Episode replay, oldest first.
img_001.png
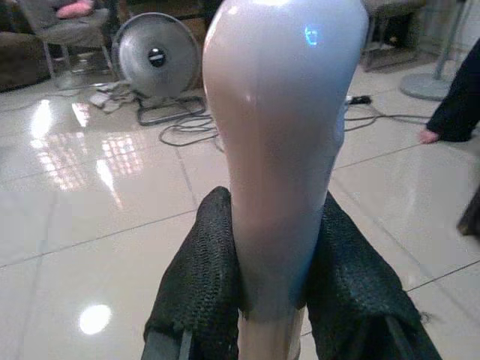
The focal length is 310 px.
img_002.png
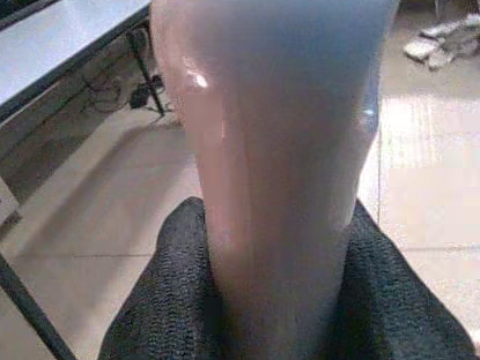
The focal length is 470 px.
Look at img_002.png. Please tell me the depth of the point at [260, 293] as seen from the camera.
Looks like 6 cm.

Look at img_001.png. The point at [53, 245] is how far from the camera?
Roughly 94 cm from the viewpoint.

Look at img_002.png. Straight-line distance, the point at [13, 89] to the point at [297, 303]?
approx 78 cm

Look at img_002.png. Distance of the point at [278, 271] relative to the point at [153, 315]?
2 cm

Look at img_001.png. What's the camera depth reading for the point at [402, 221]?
Close to 92 cm.

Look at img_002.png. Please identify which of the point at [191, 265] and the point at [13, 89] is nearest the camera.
The point at [191, 265] is the nearer one.

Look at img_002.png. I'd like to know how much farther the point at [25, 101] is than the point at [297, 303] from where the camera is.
That's about 66 cm.

